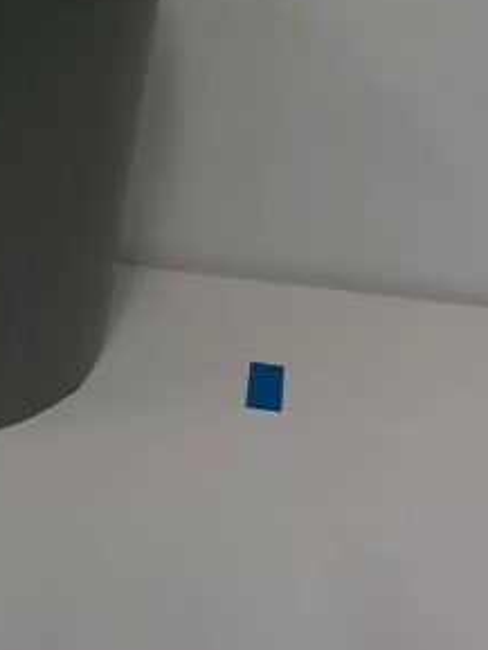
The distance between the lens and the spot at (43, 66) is 32 centimetres.
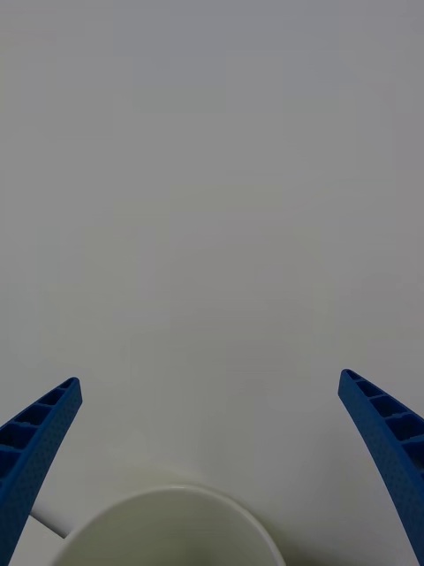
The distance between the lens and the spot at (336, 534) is 29 centimetres.
